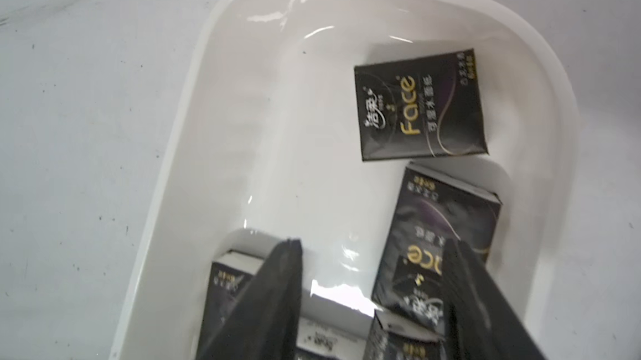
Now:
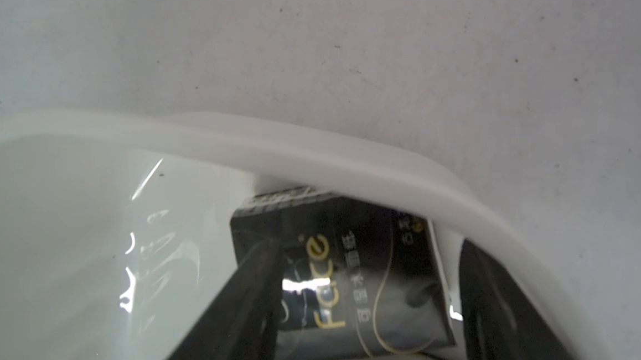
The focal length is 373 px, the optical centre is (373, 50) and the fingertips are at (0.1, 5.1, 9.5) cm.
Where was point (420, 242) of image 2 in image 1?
[472, 85]
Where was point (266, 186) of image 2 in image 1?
[376, 55]
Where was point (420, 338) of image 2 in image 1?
[466, 145]
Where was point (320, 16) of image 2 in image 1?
out of view
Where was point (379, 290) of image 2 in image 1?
[443, 111]
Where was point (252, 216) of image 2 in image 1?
[368, 65]
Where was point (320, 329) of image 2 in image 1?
[403, 134]
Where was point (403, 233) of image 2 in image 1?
[461, 78]
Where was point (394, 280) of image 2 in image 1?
[453, 105]
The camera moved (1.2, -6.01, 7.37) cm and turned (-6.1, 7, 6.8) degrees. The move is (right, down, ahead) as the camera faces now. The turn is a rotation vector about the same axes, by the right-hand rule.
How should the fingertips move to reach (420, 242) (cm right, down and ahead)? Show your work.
Match in image 1: (472, 85)
Lens distortion: small
Corrected for the turn = (472, 85) rotated by (6.1, -7, -6.8) degrees = (425, 36)
Disparity in y = 36 - 242 = -206 px
Pixels from centre = 36 - 50 = -14 px
Depth = (focal length × move down - pixels from centre × move ahead) / disparity = (373 × (-6.01) - (-14) × 7.37) / (-206) = (-2241.73 - (-103.18)) / (-206) = -2138.55 / (-206) = 10.4 cm
Right of the camera ≈ 1.3 cm
Down from the camera ≈ 5.0 cm
Offset = (right, down, depth) - fingertips = (1.3, 5.0, 10.4) - (0.1, 5.1, 9.5) = (1.2, -0.1, 0.9) cm
Would the fingertips close on that exact spot? maybe
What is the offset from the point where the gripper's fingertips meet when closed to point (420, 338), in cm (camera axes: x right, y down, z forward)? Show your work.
Match in image 1: (466, 145)
Lens distortion: small
Corrected for the turn = (466, 145) rotated by (6.1, -7, -6.8) degrees = (425, 94)
Disparity in y = 94 - 338 = -244 px
Pixels from centre = 94 - 50 = 44 px
Depth = (focal length × move down - pixels from centre × move ahead) / disparity = (373 × (-6.01) - 44 × 7.37) / (-244) = (-2241.73 - 324.28) / (-244) = -2566.01 / (-244) = 10.5 cm
Right of the camera ≈ 1.3 cm
Down from the camera ≈ 7.6 cm
Offset = (right, down, depth) - fingertips = (1.3, 7.6, 10.5) - (0.1, 5.1, 9.5) = (1.2, 2.5, 1.0) cm
Would the fingertips close on that exact spot? no
